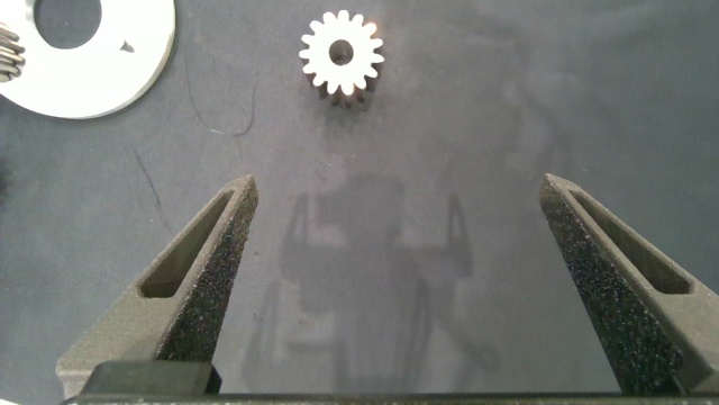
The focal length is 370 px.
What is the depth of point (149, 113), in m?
0.250
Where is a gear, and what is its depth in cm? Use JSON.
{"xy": [340, 57], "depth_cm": 23.6}
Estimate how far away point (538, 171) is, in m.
0.252
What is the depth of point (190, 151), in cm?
25.1
